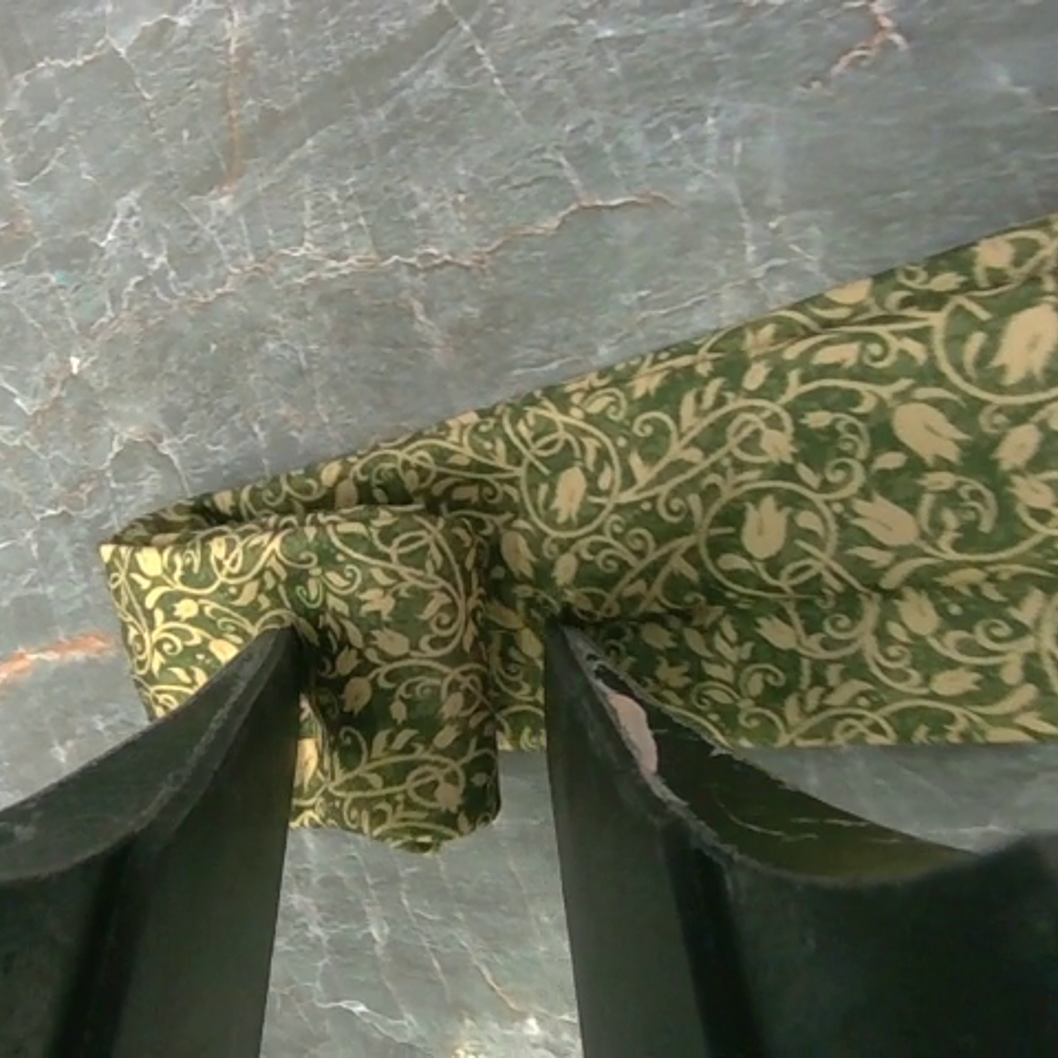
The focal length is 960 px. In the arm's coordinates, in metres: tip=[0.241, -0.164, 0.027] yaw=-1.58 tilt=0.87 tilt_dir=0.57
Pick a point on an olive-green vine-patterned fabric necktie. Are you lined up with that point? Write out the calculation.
Olive-green vine-patterned fabric necktie: at (944, 512)
Spot straight below the gripper: (419, 650)
Offset right in the picture ≈ 0.071 m
Offset up in the picture ≈ 0.028 m
Picture right, in the arm's axes = (cos(yaw), sin(yaw)) = (cos(-1.58), sin(-1.58)) = (-0.009, -1.000)
Picture up, in the arm's axes = (-sin(yaw), cos(yaw)) = (1.000, -0.009)
Move = offset right * picture right + offset up * picture up = 0.071 * (-0.009, -1.000) + 0.028 * (1.000, -0.009) = (0.027, -0.071) m
New position = tip + move = (0.241, -0.164) + (0.027, -0.071) = (0.268, -0.235) m
Length of the move = sqrt(0.027^2 + (-0.071)^2) = 0.076 m
Lined up (within 0.02 m)? 0.076 >= 0.02, so no
